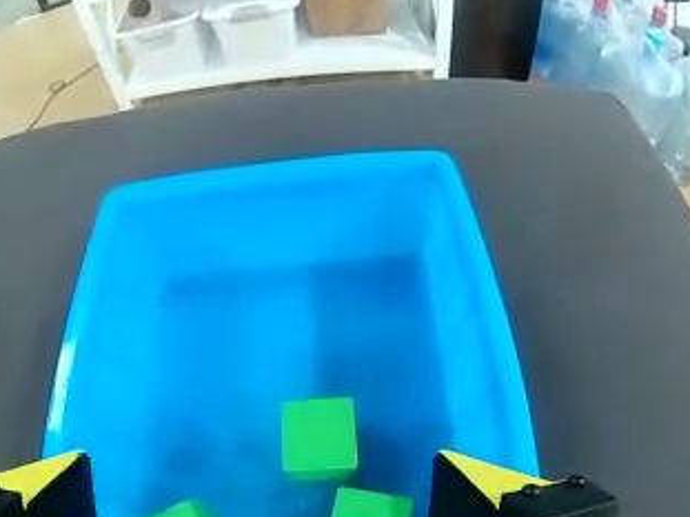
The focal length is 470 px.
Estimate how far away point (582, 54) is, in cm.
106.6
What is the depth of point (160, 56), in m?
1.354
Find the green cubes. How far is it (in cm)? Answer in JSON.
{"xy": [320, 436], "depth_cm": 17.9}
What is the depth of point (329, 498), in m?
0.193
